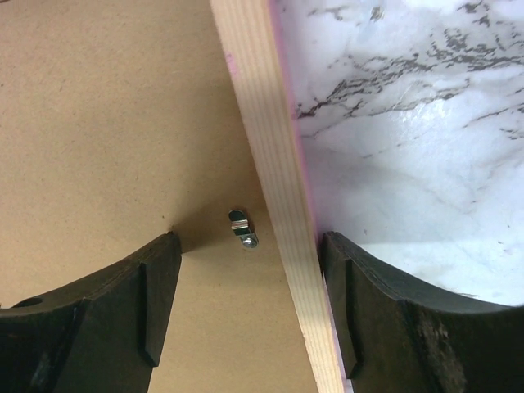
[request] Sideways distance, fingertips to the small metal clip at pixel (241, 227), in centimetres? Format: JSON Count left as positive.
[reply] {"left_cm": 0.4}
[request] the depth at the small metal clip at pixel (241, 227), in centimetres? Format: JSON
[reply] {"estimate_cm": 14.4}
